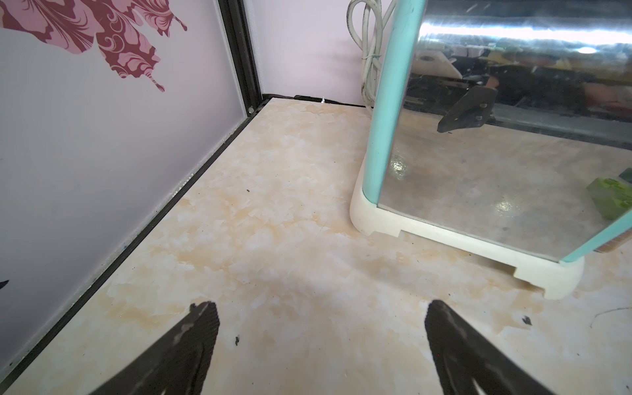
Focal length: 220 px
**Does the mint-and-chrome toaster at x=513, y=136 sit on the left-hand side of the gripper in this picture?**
Nope.

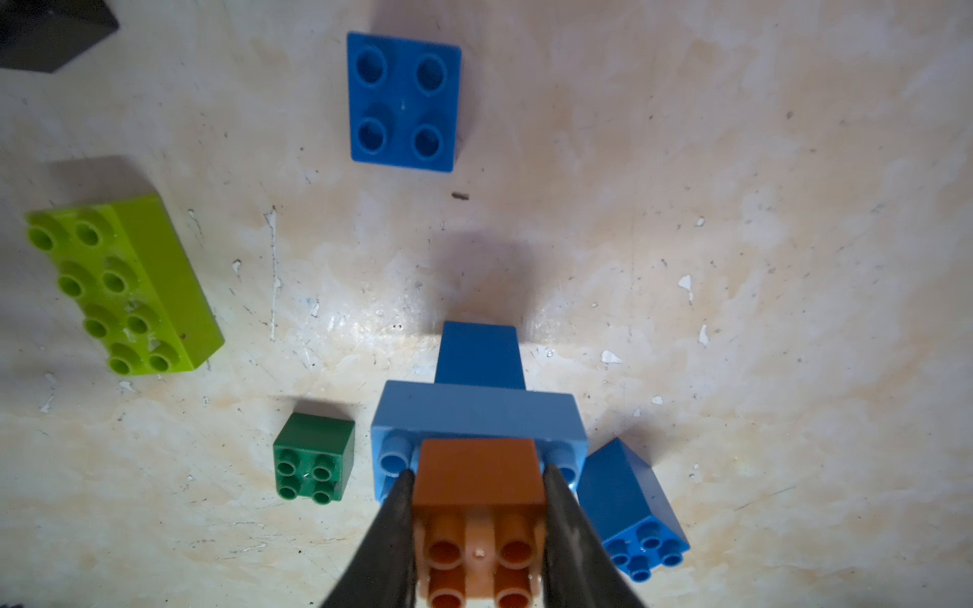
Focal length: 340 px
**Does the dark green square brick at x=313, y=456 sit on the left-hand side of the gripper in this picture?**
Yep.

